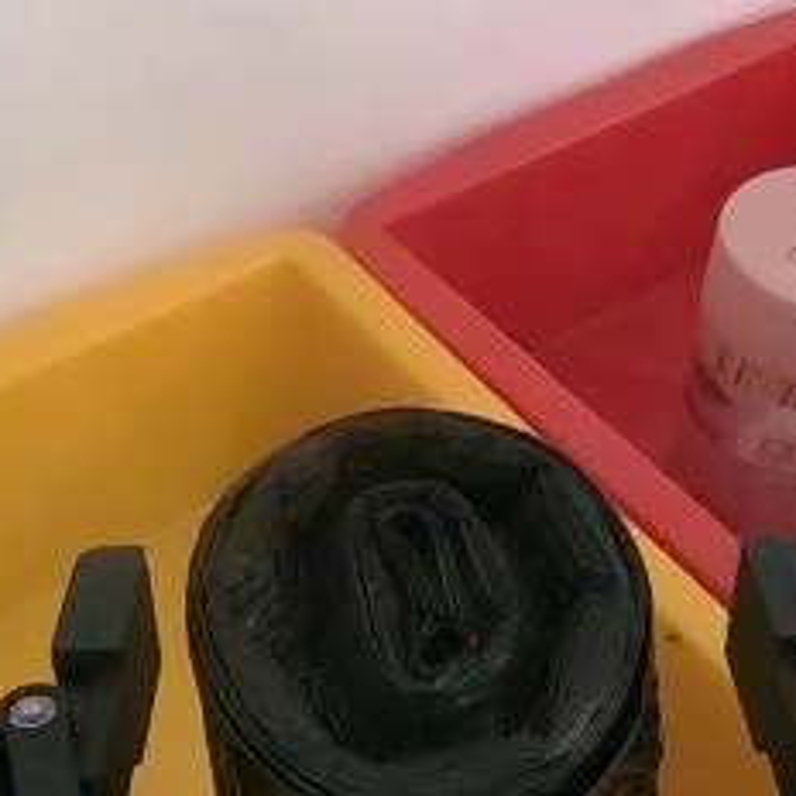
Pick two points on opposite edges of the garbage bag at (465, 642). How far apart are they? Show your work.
Physical span ≈ 4.8 cm
Opposite edges: (193, 665), (652, 627)
Span in the image = √((652 - 193)² + (665 - 627)²) = 461 px
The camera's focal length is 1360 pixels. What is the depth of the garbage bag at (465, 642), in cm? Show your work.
Depth = focal length · physical span / span in the image = 1360 · 4.8 / 461 = 14.2 cm
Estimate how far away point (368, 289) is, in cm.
29.9
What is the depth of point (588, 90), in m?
0.353
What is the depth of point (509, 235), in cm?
34.1
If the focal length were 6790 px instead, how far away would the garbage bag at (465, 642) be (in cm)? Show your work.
Depth = focal length · physical span / span in the image = 6790 · 4.8 / 461 = 70.7 cm
